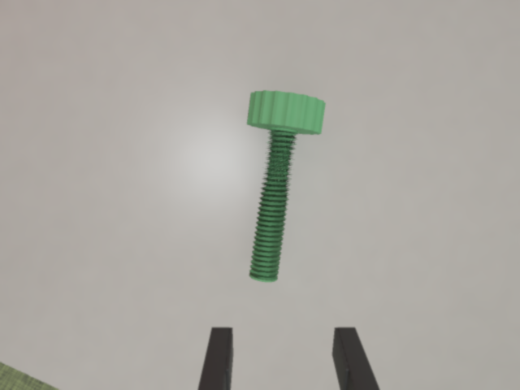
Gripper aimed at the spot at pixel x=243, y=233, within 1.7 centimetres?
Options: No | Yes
No
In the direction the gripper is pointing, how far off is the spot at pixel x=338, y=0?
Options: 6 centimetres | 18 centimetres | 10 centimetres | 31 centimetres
18 centimetres
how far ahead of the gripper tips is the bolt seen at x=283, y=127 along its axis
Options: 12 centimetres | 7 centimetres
12 centimetres
